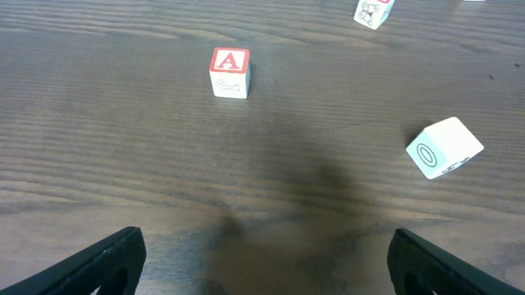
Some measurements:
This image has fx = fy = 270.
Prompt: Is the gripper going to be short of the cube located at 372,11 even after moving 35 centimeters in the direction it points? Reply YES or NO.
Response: NO

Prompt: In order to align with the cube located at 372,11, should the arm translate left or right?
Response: right

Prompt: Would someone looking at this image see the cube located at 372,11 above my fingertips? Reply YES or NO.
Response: YES

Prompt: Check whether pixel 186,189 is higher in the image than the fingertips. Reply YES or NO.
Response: YES

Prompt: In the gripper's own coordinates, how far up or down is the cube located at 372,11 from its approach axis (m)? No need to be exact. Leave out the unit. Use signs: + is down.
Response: -0.08

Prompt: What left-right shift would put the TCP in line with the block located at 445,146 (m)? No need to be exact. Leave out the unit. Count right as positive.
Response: +0.13

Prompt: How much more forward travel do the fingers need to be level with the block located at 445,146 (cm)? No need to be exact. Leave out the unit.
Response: 9

